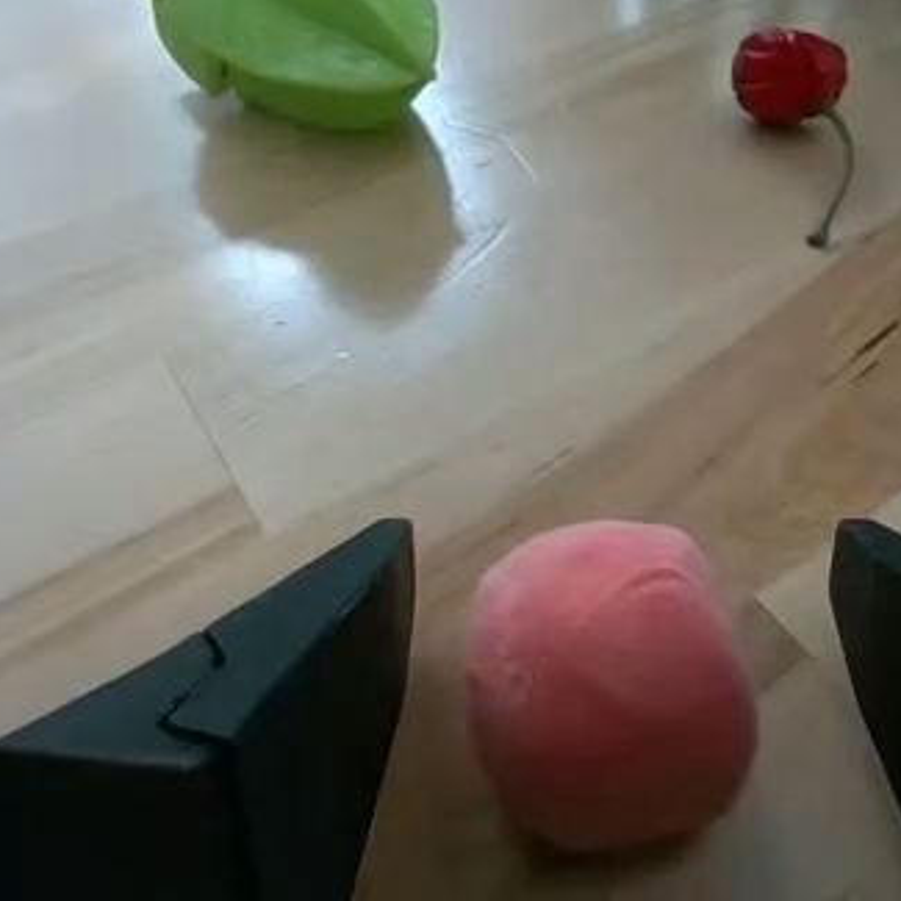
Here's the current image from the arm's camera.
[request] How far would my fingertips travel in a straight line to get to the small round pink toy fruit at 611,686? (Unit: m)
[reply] 0.031
